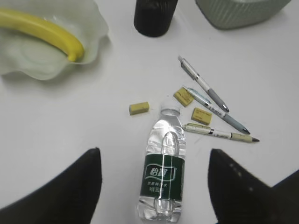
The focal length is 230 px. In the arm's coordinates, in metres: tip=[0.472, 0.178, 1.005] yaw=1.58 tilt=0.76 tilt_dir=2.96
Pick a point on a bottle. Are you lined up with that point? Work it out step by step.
Bottle: pixel (163, 170)
Going straight down, the gripper lands at: (122, 185)
Offset right in the image ≈ 0.050 m
Offset up in the image ≈ 0.018 m
Image right, in the arm's axes = (cos(yaw), sin(yaw)) = (cos(1.58), sin(1.58)) = (-0.009, 1.000)
Image up, in the arm's axes = (-sin(yaw), cos(yaw)) = (-1.000, -0.009)
Move = offset right × image right + offset up × image up = 0.050 × (-0.009, 1.000) + 0.018 × (-1.000, -0.009) = (-0.018, 0.050) m
Target = tip + move = (0.472, 0.178) + (-0.018, 0.050) = (0.454, 0.228) m
Length of the move = √((-0.018)² + 0.050²) = 0.053 m
Lined up (within 0.02 m)? 0.053 ≥ 0.02, so no
